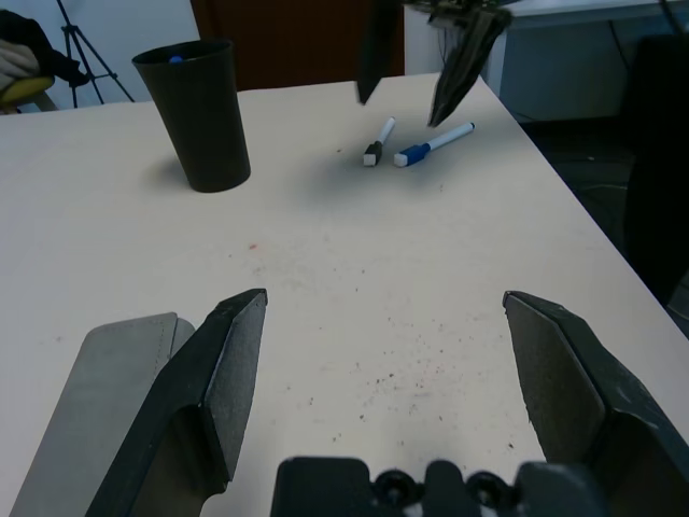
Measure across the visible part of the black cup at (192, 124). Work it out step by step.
Real size ≈ 12.9 cm
Endpoints: (180, 43), (202, 191)
Size in pixels = √((202 − 180)² + (191 − 43)²) = 150 px
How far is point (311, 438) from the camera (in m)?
0.19
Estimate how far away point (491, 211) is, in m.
0.31
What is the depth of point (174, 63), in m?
0.30
